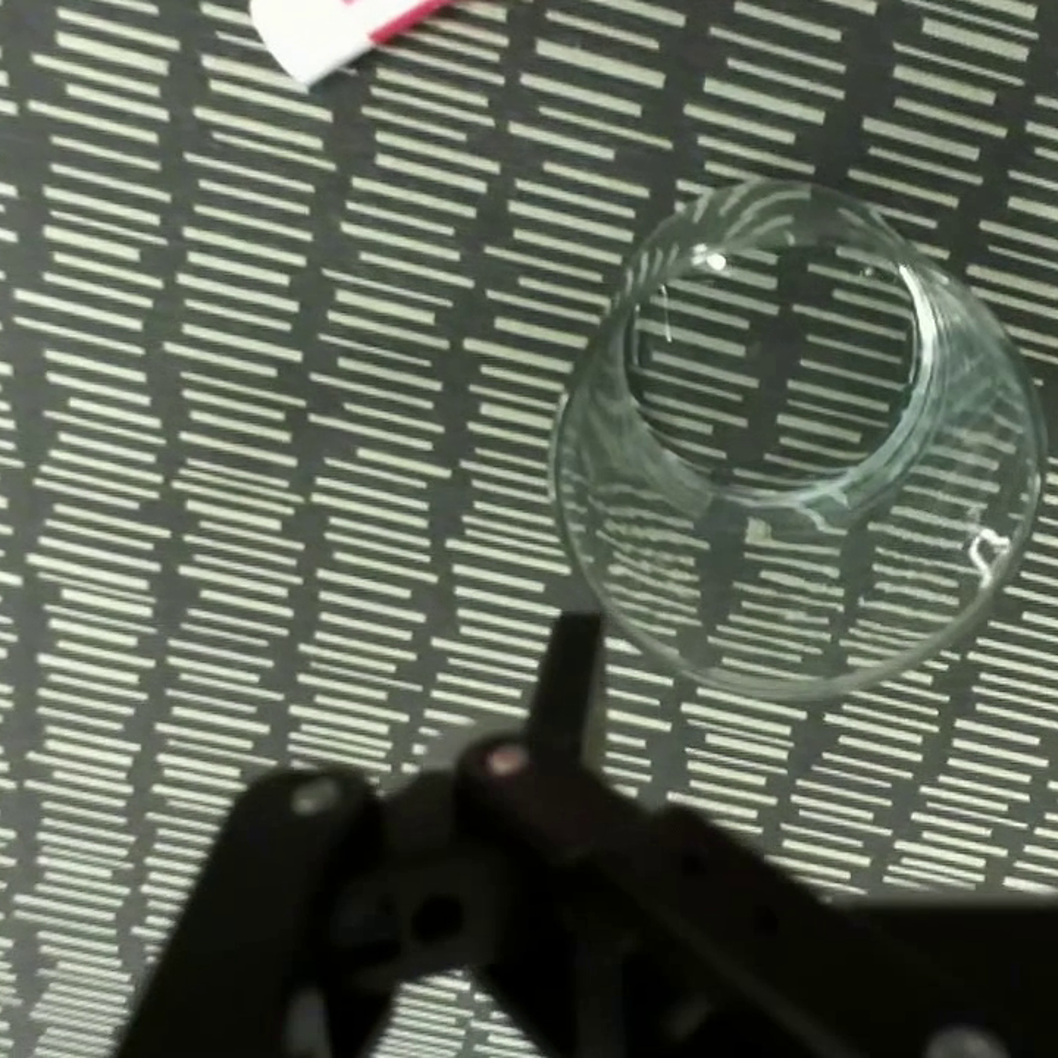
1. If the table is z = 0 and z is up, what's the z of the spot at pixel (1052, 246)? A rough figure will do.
about 0 cm
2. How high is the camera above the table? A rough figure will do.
about 25 cm
